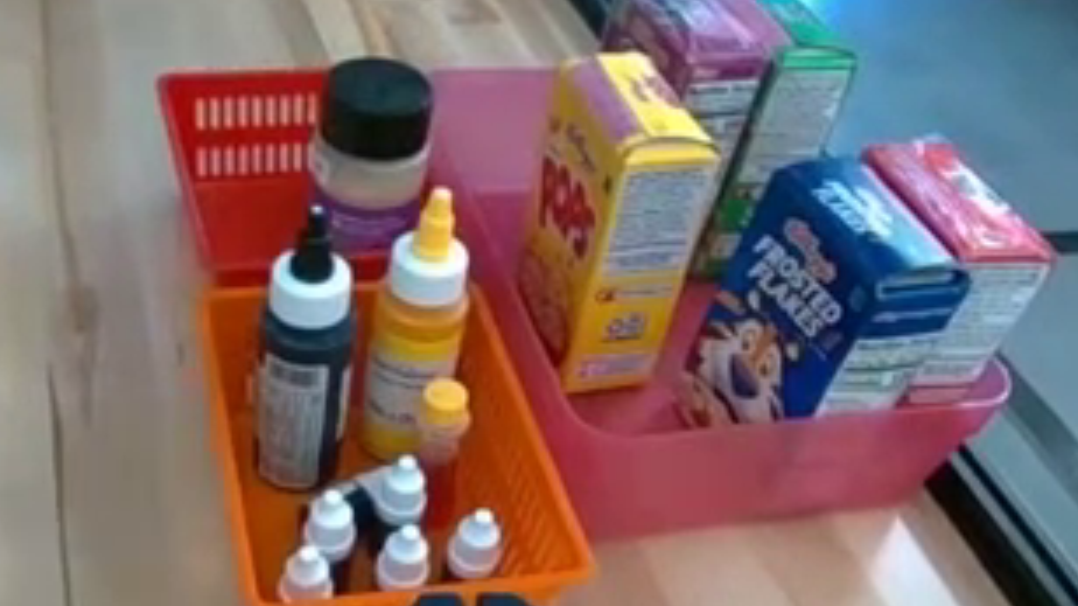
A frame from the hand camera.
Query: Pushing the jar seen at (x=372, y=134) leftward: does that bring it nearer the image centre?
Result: no
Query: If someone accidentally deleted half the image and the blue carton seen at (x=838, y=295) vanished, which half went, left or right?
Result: right
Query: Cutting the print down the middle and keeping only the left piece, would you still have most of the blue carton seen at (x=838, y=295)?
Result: no
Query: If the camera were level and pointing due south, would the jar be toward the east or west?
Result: east
